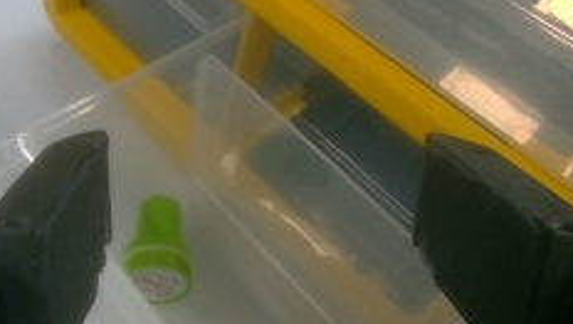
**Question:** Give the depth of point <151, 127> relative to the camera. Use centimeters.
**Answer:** 18.4 cm

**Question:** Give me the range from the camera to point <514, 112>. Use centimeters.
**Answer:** 15.3 cm

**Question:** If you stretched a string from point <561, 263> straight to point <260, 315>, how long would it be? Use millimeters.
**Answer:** 175 mm

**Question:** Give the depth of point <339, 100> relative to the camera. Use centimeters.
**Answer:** 19.1 cm

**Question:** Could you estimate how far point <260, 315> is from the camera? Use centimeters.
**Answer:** 23.6 cm

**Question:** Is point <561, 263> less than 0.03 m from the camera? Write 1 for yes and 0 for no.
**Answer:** 0

